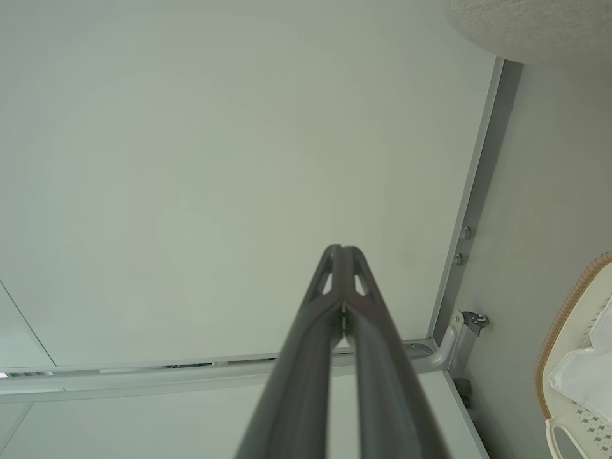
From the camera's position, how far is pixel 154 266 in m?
0.792

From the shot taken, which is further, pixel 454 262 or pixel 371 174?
pixel 454 262

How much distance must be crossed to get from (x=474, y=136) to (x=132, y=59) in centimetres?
68.4

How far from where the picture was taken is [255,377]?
2.991ft

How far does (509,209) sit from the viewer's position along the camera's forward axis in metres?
0.670

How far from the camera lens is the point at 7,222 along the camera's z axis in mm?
712

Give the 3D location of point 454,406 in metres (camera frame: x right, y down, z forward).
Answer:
(0.379, 0.454, 0.768)

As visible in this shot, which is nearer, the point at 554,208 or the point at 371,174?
the point at 554,208

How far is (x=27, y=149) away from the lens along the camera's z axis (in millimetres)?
636

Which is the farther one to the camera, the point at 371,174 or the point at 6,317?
the point at 6,317

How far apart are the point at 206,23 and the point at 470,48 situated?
485 millimetres

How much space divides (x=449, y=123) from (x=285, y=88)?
1.131ft

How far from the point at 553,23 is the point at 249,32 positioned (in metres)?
0.501

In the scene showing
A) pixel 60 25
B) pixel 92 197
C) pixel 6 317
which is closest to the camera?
pixel 60 25

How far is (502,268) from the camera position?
70.3cm

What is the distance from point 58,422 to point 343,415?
0.721 meters

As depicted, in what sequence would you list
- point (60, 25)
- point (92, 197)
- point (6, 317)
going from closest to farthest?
point (60, 25)
point (92, 197)
point (6, 317)

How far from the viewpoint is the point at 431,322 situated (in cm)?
94.0

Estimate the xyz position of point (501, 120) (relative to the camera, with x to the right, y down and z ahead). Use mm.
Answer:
(441, -247, 668)

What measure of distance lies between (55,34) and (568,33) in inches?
28.59

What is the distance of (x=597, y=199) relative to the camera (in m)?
0.454

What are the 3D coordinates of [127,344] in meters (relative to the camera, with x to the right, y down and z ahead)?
(-0.509, 0.330, 0.933)

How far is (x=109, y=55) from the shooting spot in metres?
0.565
